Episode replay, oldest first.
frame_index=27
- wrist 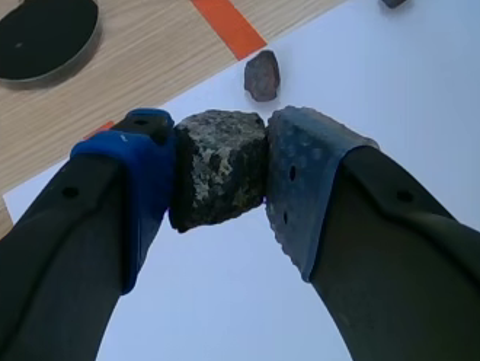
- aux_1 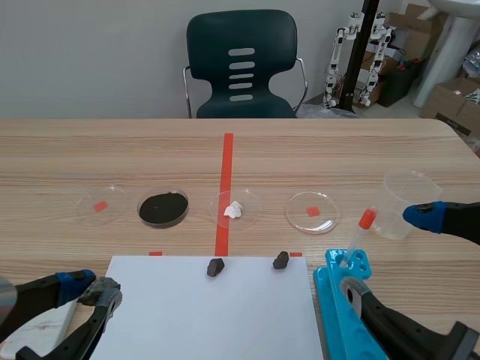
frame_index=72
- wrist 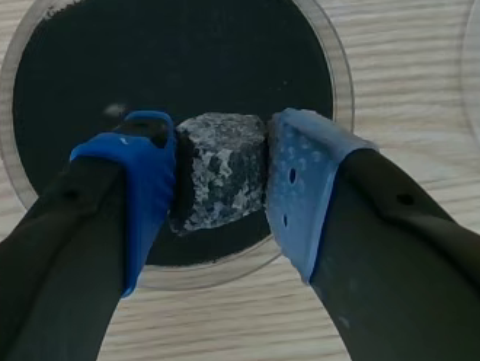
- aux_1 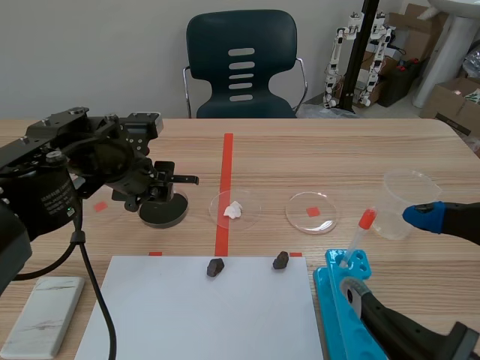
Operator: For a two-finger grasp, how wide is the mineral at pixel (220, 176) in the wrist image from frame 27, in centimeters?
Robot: approximately 2.3 centimetres
